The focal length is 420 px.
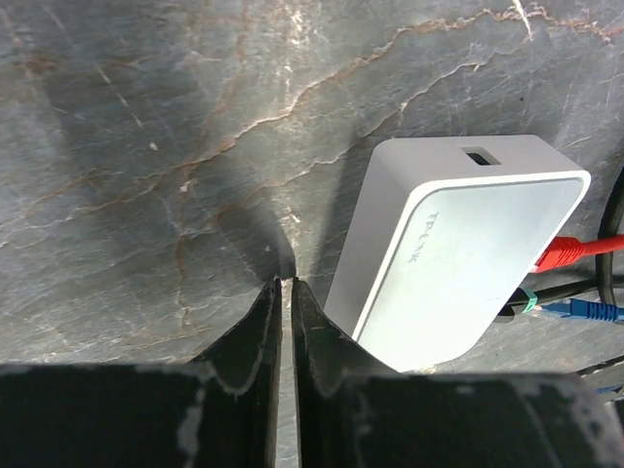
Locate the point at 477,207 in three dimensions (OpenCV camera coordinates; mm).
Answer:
(47, -8, 122)

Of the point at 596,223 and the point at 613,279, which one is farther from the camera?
the point at 613,279

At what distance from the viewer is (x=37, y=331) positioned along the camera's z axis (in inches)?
4.96

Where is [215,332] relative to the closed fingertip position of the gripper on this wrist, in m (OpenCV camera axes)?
(-0.028, 0.019, 0.010)

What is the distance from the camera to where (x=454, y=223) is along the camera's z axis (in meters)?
0.12

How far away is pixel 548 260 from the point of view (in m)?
0.18

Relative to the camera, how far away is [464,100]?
125 mm

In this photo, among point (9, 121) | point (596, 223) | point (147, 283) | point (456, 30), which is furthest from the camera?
point (596, 223)

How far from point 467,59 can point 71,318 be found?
0.14 metres

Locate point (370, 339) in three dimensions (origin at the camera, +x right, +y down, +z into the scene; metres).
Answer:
(0.021, 0.038, 0.153)

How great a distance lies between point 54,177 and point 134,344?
0.239 ft

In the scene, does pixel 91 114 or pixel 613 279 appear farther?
pixel 613 279

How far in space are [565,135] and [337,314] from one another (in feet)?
0.34

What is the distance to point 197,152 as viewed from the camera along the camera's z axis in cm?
10.5

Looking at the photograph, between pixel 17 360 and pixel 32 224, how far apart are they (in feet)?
0.19

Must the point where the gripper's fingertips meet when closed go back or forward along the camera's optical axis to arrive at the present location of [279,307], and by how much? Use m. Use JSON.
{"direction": "back", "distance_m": 0.037}

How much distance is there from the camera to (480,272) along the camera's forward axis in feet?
0.49

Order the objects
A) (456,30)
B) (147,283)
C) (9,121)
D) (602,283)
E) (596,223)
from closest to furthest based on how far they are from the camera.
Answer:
(9,121)
(456,30)
(147,283)
(596,223)
(602,283)

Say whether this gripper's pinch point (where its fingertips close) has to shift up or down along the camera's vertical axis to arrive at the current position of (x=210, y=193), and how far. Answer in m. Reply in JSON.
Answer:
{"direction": "up", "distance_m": 0.030}

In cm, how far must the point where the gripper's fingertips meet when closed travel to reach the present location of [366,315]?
2.9

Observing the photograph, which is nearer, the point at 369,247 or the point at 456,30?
the point at 456,30

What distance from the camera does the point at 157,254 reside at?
12.3 centimetres

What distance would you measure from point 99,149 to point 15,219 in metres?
0.03

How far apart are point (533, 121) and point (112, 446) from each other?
0.493 feet

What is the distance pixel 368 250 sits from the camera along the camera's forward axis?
0.13m

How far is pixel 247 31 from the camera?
0.09 metres

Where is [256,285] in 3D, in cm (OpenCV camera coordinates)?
(-1.9, 1.8, 14.8)
